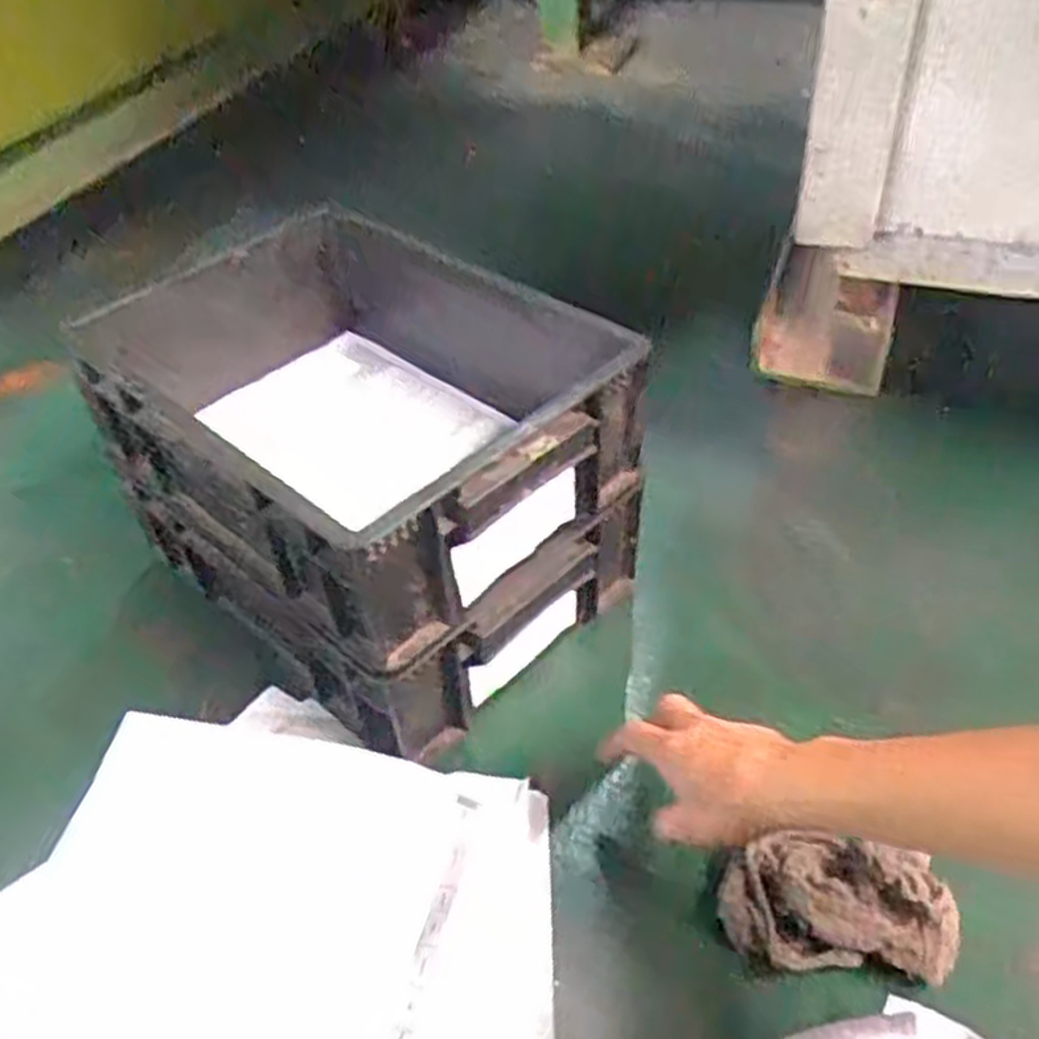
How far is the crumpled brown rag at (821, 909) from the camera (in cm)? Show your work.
Endpoints: (713, 894), (959, 915)
Real size ≈ 13.9 cm
Apparent size = √((959 − 713)² + (915 − 894)²) = 247 px
Focal length ≈ 970 px
Depth = focal length × real size ÷ apparent size = 970 × 13.9 ÷ 247 = 54.6 cm
